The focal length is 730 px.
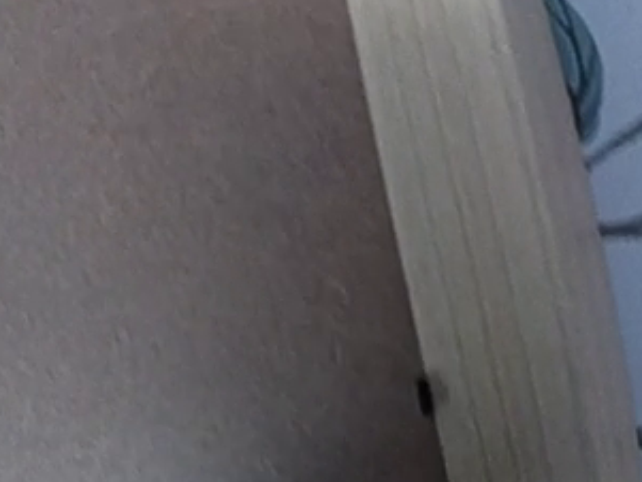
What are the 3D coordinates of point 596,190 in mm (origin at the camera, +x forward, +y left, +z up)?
(92, -37, 7)

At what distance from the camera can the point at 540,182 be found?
0.08 metres

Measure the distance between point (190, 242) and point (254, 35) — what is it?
0.101 feet

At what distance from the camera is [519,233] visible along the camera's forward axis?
80mm

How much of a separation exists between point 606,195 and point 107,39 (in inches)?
3.11

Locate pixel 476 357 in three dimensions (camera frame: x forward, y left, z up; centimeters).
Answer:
(8.3, -1.8, -1.4)

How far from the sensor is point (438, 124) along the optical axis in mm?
84

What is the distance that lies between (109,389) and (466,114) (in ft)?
0.23

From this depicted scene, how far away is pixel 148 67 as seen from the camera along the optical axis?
0.11 meters

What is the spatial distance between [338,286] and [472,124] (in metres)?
0.03

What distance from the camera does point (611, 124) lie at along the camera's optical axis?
0.299 feet

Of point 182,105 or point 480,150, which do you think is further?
point 182,105

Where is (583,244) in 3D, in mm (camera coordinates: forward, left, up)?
(86, -32, 0)

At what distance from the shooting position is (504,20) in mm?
80

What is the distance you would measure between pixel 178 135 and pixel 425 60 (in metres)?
0.04

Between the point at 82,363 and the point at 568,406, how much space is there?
0.08 metres

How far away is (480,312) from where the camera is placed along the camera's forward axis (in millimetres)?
83

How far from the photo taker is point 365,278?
9.2cm

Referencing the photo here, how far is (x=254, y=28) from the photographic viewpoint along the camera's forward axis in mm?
98

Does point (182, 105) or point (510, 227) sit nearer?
point (510, 227)
